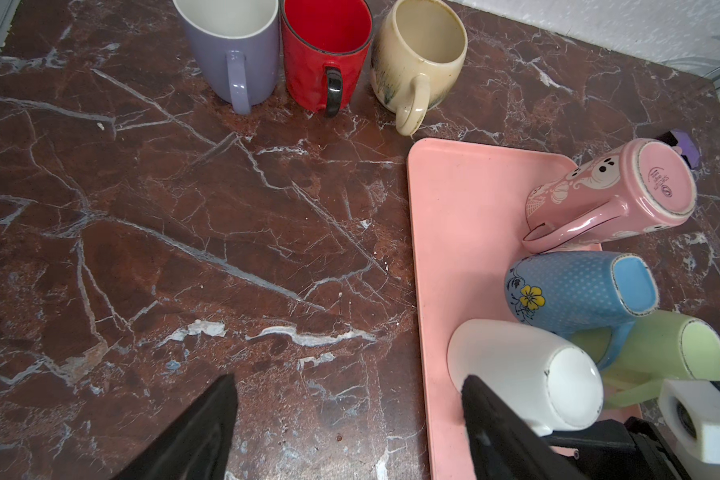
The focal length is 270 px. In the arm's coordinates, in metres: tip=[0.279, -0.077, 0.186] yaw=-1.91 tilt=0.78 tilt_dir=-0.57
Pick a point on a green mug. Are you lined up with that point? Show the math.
Green mug: at (672, 347)
Going straight down, the gripper lands at: (308, 350)
Error right in the image ≈ 0.305 m
Error up in the image ≈ 0.002 m
Image right, in the arm's axes = (cos(yaw), sin(yaw)) = (cos(-1.91), sin(-1.91)) = (-0.333, -0.943)
Image up, in the arm's axes = (-sin(yaw), cos(yaw)) = (0.943, -0.333)
Move = error right × image right + error up × image up = 0.305 × (-0.333, -0.943) + 0.002 × (0.943, -0.333) = (-0.100, -0.288) m
New position = tip + move = (0.279, -0.077) + (-0.100, -0.288) = (0.179, -0.365) m
Length of the move = √((-0.100)² + (-0.288)²) = 0.305 m
Lined up (within 0.02 m)? 0.305 ≥ 0.02, so no
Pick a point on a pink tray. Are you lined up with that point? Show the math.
Pink tray: at (472, 182)
Going straight down, the gripper lands at: (308, 350)
Error right in the image ≈ 0.201 m
Error up in the image ≈ 0.187 m
Image right, in the arm's axes = (cos(yaw), sin(yaw)) = (cos(-1.91), sin(-1.91)) = (-0.333, -0.943)
Image up, in the arm's axes = (-sin(yaw), cos(yaw)) = (0.943, -0.333)
Move = error right × image right + error up × image up = 0.201 × (-0.333, -0.943) + 0.187 × (0.943, -0.333) = (0.109, -0.252) m
New position = tip + move = (0.279, -0.077) + (0.109, -0.252) = (0.388, -0.329) m
Length of the move = √(0.109² + (-0.252)²) = 0.275 m
Lined up (within 0.02 m)? 0.275 ≥ 0.02, so no
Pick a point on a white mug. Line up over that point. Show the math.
White mug: at (536, 371)
Going straight down, the gripper lands at: (308, 350)
Error right in the image ≈ 0.159 m
Error up in the image ≈ -0.010 m
Image right, in the arm's axes = (cos(yaw), sin(yaw)) = (cos(-1.91), sin(-1.91)) = (-0.333, -0.943)
Image up, in the arm's axes = (-sin(yaw), cos(yaw)) = (0.943, -0.333)
Move = error right × image right + error up × image up = 0.159 × (-0.333, -0.943) + (-0.010) × (0.943, -0.333) = (-0.062, -0.147) m
New position = tip + move = (0.279, -0.077) + (-0.062, -0.147) = (0.217, -0.224) m
Length of the move = √((-0.062)² + (-0.147)²) = 0.160 m
Lined up to begin with (within 0.02 m)? 0.160 ≥ 0.02, so no
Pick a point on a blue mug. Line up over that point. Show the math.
Blue mug: at (571, 292)
Going straight down, the gripper lands at: (308, 350)
Error right in the image ≈ 0.242 m
Error up in the image ≈ 0.048 m
Image right, in the arm's axes = (cos(yaw), sin(yaw)) = (cos(-1.91), sin(-1.91)) = (-0.333, -0.943)
Image up, in the arm's axes = (-sin(yaw), cos(yaw)) = (0.943, -0.333)
Move = error right × image right + error up × image up = 0.242 × (-0.333, -0.943) + 0.048 × (0.943, -0.333) = (-0.035, -0.244) m
New position = tip + move = (0.279, -0.077) + (-0.035, -0.244) = (0.244, -0.321) m
Length of the move = √((-0.035)² + (-0.244)²) = 0.246 m
Lined up to begin with (within 0.02 m)? 0.246 ≥ 0.02, so no
